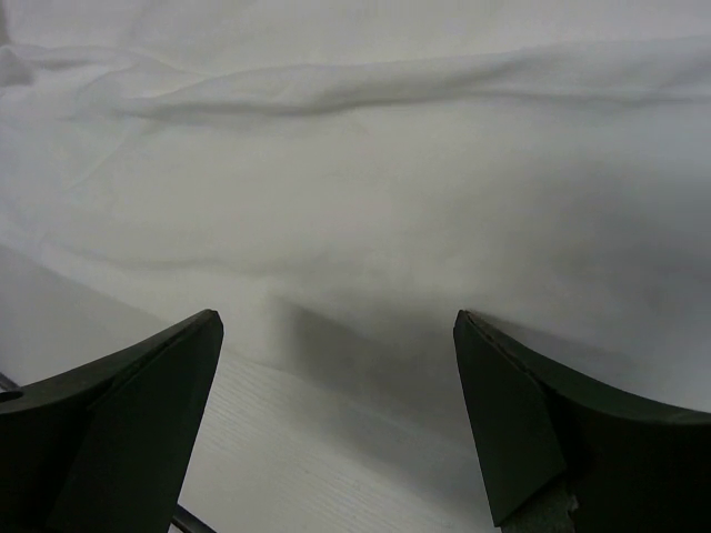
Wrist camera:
closest to lens, the spot at pixel (487, 272) or the spot at pixel (538, 360)	The spot at pixel (538, 360)
the spot at pixel (43, 33) depth	21.6 cm
depth to the spot at pixel (577, 358)	13.8 cm
depth at the spot at pixel (148, 372)	9.6 cm
more distant: the spot at pixel (527, 439) or the spot at pixel (278, 183)	The spot at pixel (278, 183)
